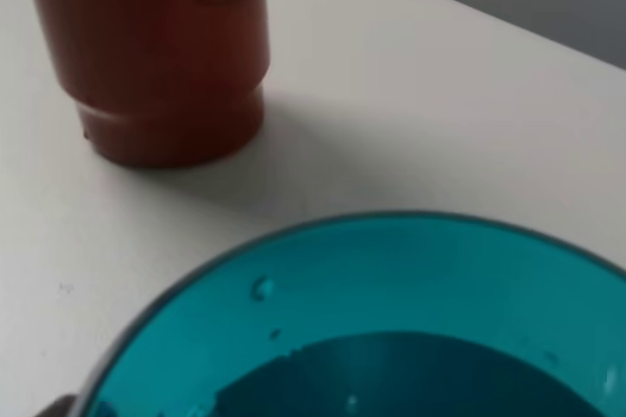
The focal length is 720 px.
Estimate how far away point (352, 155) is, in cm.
27.4
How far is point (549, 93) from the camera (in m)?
0.308
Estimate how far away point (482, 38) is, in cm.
33.9
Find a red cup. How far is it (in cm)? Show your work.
Position in the image: (150, 39)
Edge pixels: (51, 55), (269, 55)
Apparent span = 269 - 51 = 218 px
True span ~ 7.2 cm
Depth = focal length * true span / apparent span = 720 * 7.2 / 218 = 23.8 cm
